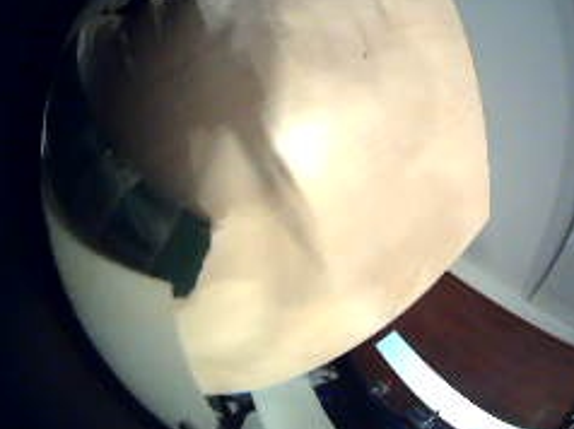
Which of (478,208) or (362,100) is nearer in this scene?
(362,100)

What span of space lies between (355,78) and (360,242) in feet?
0.286

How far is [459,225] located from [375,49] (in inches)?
6.32

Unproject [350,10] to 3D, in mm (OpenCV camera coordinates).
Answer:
(18, -89, 45)

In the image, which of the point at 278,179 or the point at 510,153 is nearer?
the point at 278,179

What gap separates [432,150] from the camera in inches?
3.12

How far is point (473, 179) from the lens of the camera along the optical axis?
0.311 ft

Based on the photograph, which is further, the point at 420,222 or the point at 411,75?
the point at 420,222

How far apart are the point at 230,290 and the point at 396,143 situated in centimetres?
11.9

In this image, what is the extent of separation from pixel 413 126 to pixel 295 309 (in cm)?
13.1

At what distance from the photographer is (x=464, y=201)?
0.337ft

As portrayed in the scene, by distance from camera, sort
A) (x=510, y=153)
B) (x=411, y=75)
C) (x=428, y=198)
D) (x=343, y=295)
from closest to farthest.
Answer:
(x=411, y=75)
(x=428, y=198)
(x=343, y=295)
(x=510, y=153)

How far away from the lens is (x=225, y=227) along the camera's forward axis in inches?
3.40

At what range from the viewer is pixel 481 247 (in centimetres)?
65.5

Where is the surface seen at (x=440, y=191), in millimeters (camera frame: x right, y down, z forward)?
(102, -10, 94)

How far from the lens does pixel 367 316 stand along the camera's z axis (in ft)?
0.446

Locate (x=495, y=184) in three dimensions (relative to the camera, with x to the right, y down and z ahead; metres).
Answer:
(0.772, -0.057, 0.375)

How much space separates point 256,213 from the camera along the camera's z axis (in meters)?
0.085

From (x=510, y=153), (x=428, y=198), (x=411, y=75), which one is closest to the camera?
(x=411, y=75)

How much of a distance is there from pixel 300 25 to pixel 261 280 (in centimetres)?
12.1

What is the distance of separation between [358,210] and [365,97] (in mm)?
58

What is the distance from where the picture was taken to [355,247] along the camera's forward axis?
0.100 metres

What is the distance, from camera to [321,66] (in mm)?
58
